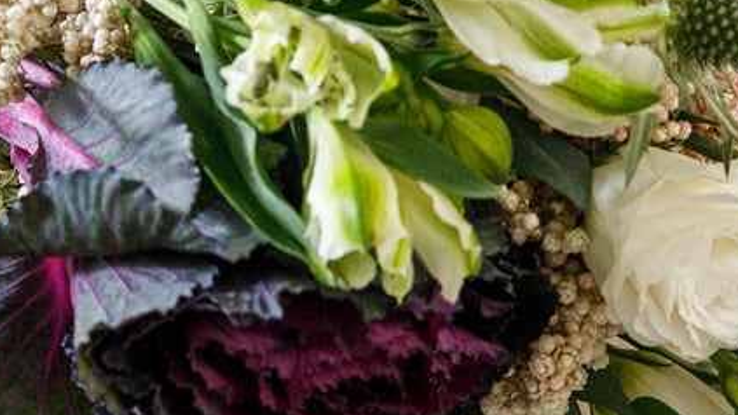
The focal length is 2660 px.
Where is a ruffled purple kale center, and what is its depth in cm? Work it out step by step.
Location: (330, 379)
Endpoints: (136, 360), (501, 370)
Span in pixels = √((501 - 136)² + (370 - 360)²) = 365 px
True span ≈ 6.6 cm
Distance from the camera = focal length · true span / span in pixels = 2660 · 6.6 / 365 = 48.1 cm
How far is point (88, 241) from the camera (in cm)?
48.0
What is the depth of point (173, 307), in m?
0.47
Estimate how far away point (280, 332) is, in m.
0.47
